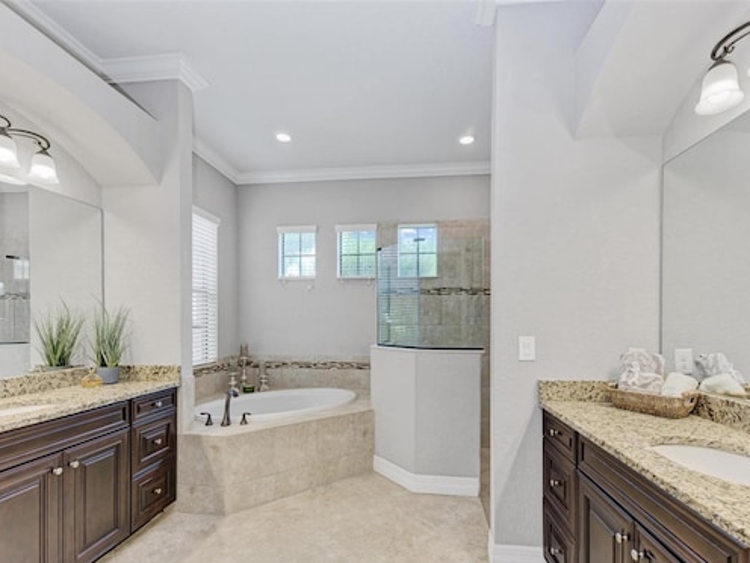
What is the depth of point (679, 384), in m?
1.722
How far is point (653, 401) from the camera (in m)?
1.679
